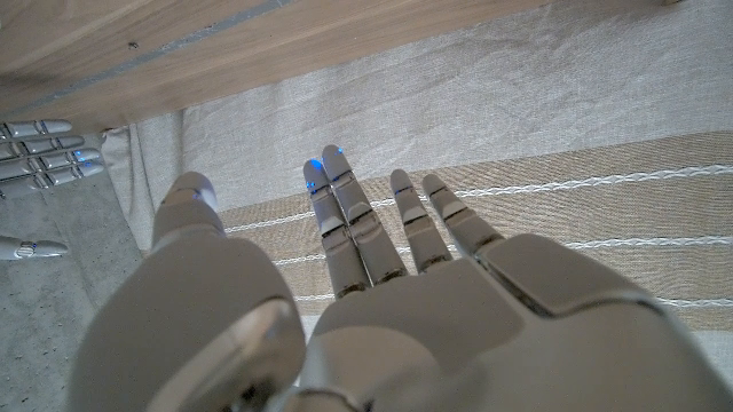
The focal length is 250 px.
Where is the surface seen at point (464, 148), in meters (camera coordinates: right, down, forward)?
(0.198, -0.113, 0.490)

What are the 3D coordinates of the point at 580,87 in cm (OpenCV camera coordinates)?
(35.5, -18.6, 41.4)

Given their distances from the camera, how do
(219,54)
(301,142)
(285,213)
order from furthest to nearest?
(285,213) > (301,142) > (219,54)

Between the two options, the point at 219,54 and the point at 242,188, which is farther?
the point at 242,188

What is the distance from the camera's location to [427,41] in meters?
0.471

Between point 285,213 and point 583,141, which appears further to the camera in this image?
point 285,213

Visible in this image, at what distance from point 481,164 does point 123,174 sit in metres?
0.997

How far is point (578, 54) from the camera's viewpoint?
406mm

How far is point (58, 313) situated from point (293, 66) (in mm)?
853

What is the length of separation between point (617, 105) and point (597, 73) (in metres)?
0.057

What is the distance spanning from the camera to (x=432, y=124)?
499mm

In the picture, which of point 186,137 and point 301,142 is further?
point 186,137

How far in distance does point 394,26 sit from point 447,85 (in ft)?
0.474

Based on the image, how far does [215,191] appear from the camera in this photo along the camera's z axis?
0.705m

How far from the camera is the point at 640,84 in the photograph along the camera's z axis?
0.390 m

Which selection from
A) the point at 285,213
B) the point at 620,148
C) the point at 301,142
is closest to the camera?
the point at 620,148

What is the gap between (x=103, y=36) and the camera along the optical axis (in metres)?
0.275

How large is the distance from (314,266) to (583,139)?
0.610 metres

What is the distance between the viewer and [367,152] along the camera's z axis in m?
0.551

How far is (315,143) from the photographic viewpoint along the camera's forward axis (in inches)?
23.16

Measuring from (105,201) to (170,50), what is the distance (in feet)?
2.329

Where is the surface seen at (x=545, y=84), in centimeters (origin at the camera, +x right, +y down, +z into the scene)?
(30.9, -19.7, 42.7)

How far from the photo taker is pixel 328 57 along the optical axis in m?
0.477
